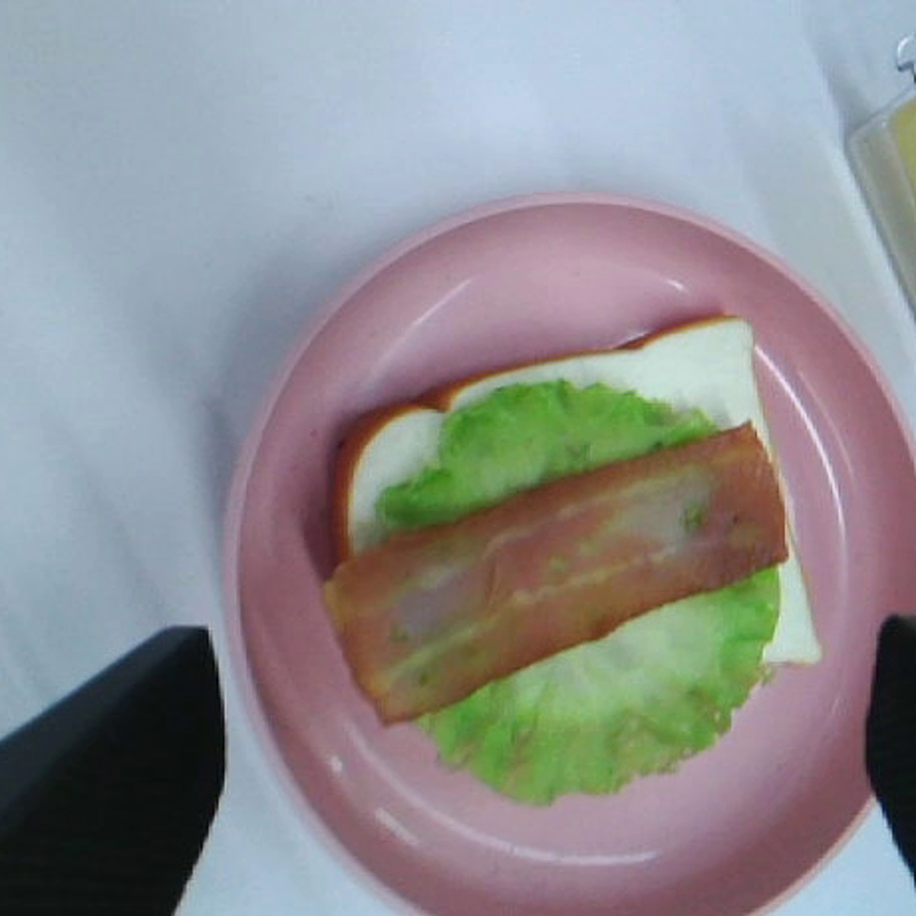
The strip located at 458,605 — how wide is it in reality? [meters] 0.042 meters.
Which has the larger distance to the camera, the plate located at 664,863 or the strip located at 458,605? The plate.
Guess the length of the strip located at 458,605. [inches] 5.0 inches.
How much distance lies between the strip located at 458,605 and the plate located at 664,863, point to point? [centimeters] 10.8 centimeters.
